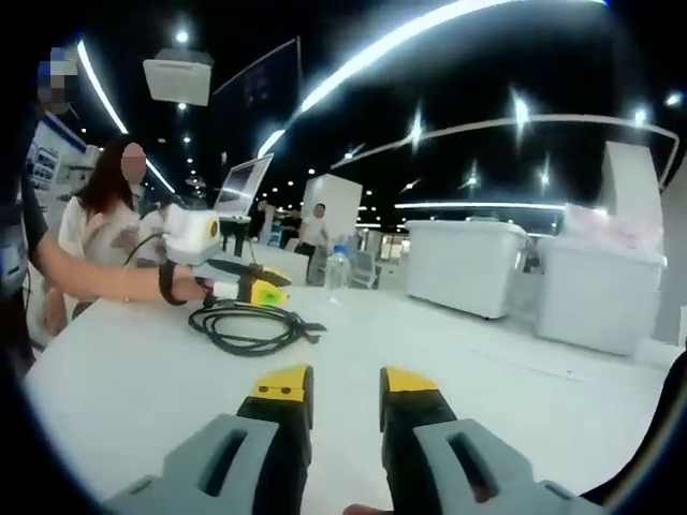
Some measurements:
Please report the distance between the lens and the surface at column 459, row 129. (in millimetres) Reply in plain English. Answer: The estimated depth of the surface at column 459, row 129 from the camera is 2409 millimetres.
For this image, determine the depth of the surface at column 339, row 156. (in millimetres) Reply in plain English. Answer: In camera coordinates, the surface at column 339, row 156 has a depth of 4248 millimetres.
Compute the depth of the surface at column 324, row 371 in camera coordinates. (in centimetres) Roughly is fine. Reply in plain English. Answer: The surface at column 324, row 371 has a depth from the camera of 22 centimetres.
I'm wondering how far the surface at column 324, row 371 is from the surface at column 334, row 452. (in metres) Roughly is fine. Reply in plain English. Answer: Measured in 3D, the distance from the surface at column 334, row 452 to the surface at column 324, row 371 is 0.12 metres.
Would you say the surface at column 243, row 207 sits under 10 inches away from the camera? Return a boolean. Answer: false
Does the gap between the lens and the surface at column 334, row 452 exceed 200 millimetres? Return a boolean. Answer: false
